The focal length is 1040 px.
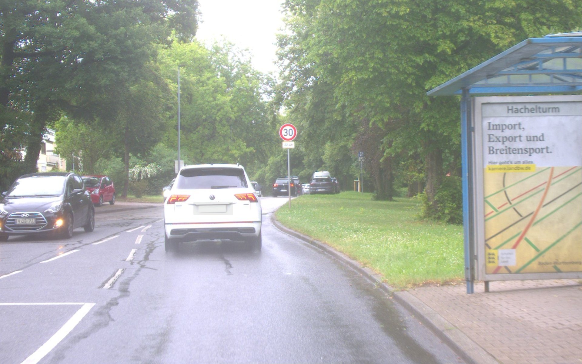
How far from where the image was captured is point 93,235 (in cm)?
2481

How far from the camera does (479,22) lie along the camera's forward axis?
22.9 meters

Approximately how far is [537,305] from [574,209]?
154 centimetres

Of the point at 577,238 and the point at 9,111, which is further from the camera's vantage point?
the point at 9,111

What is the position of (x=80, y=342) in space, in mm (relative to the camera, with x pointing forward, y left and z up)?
(9179, 1844, -1439)

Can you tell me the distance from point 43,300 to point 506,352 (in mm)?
6039

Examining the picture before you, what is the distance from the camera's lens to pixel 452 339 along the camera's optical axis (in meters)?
8.89

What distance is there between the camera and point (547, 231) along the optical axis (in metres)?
11.4

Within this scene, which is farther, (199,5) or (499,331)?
(199,5)

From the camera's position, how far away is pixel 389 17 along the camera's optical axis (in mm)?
23130

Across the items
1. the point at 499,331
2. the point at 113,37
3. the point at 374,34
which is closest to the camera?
the point at 499,331

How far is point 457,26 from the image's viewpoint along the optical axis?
75.8 feet

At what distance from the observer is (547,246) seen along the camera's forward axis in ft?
37.2

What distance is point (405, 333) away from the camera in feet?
31.0

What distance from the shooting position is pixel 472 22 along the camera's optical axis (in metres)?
22.9

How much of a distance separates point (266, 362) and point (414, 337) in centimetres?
172

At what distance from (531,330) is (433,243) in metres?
9.25

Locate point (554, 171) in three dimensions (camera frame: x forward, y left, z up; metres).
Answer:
(11.35, -2.90, 0.07)

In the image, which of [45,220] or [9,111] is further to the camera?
[9,111]

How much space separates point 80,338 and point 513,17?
620 inches

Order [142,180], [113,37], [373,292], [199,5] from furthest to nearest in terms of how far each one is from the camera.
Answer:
[142,180] > [199,5] > [113,37] > [373,292]

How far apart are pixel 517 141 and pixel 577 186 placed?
824mm

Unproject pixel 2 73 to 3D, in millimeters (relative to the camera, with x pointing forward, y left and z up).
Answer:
(43551, 12006, 4365)
